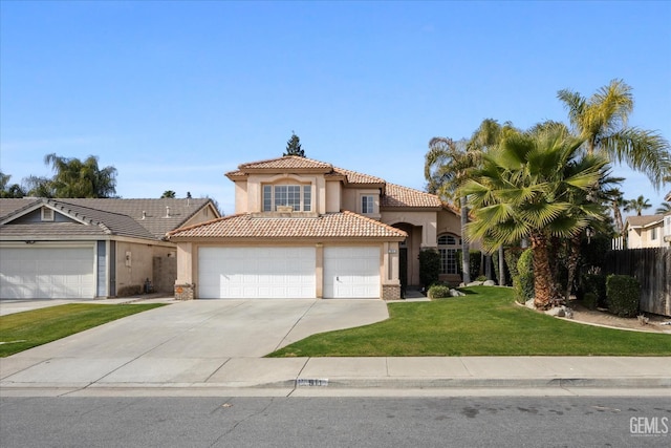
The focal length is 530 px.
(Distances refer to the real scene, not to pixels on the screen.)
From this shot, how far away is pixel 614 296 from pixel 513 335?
4.32 meters

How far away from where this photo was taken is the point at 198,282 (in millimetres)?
21422

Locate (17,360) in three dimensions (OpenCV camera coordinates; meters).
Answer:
(-6.73, 2.88, 11.19)

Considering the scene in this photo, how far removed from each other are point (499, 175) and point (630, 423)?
941 cm

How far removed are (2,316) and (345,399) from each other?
14295 mm

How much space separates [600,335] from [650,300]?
4.36m

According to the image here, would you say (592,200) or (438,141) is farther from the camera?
(438,141)

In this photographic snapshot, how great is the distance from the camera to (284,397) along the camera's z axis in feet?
27.3

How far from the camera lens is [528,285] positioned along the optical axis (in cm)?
1638

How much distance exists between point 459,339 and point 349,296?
955cm

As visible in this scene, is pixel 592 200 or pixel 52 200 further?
pixel 52 200

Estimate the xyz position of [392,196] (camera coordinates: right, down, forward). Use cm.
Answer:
(318, -152, 2941)

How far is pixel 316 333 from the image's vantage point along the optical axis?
13.4 m

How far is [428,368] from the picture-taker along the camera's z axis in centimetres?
954

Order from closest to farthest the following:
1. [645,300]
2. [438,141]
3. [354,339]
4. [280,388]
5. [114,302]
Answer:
[280,388] → [354,339] → [645,300] → [114,302] → [438,141]

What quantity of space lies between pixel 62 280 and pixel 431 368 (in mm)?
18580

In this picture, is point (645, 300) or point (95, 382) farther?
point (645, 300)

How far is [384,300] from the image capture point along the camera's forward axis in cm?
2034

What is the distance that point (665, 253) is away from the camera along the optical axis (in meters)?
14.4

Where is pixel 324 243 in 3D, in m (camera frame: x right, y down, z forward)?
(-0.44, 0.80, 21.28)

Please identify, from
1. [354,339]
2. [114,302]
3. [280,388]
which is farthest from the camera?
[114,302]

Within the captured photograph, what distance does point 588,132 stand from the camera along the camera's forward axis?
1585 cm

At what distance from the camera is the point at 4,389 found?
9.23m
